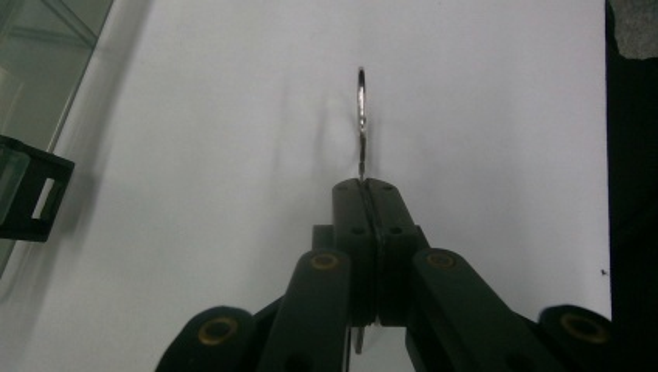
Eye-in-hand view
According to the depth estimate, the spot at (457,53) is 5.4 inches from the camera.
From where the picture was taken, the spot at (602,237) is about 4.8 inches away.
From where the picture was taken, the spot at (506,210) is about 4.8 inches away.
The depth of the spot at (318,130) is 5.0 inches.
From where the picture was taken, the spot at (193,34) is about 5.2 inches away.
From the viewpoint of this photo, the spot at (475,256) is 4.7 inches away.
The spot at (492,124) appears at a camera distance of 5.1 inches.
